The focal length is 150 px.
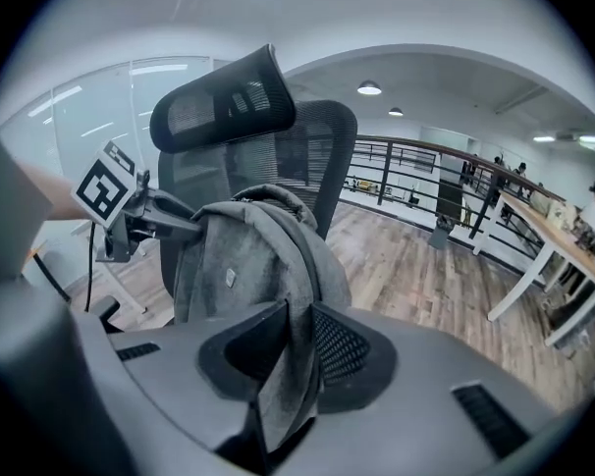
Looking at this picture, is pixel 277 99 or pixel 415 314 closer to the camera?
pixel 277 99

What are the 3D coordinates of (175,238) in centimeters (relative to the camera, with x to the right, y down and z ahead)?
(-17.1, 0.1, 17.4)

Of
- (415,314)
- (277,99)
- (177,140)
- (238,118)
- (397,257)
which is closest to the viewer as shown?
(277,99)

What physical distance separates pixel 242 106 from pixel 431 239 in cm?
192.2

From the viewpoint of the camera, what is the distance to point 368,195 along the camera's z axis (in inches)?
87.63

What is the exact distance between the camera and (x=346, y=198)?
7.248ft

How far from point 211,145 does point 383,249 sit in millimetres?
1490

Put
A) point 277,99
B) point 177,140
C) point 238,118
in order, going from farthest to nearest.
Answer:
point 177,140 > point 238,118 > point 277,99

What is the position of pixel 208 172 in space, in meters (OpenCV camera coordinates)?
(-0.212, -0.155, 0.304)

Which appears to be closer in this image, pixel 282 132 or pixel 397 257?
pixel 282 132

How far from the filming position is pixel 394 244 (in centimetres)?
135.4

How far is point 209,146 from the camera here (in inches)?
10.97

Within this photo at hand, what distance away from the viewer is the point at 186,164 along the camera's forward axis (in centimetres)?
29.6

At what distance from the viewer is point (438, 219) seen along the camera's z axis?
3.901 feet

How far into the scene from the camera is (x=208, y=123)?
0.238m

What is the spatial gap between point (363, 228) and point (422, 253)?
0.691 m

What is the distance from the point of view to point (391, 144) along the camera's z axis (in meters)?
1.478

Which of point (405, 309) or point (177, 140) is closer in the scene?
point (177, 140)

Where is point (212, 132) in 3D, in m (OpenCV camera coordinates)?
(-0.185, -0.227, 0.252)

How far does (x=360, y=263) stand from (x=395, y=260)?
1.115 feet

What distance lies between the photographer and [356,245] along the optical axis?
1.380 m

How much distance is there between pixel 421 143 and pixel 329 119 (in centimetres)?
196.0

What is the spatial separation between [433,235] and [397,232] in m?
0.409
